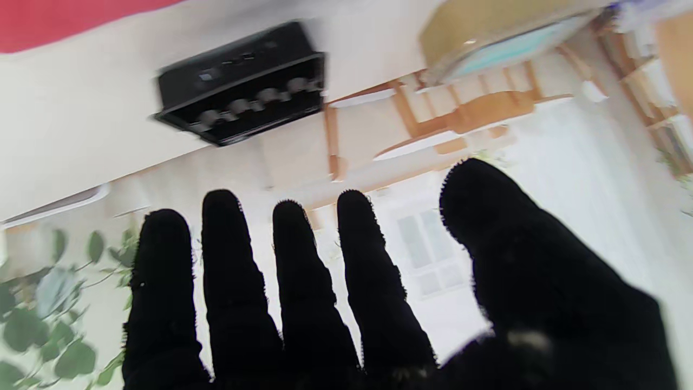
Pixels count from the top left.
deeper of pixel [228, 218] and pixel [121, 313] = pixel [121, 313]
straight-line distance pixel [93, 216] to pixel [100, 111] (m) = 0.368
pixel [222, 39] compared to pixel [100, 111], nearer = pixel [222, 39]
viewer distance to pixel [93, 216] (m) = 0.530
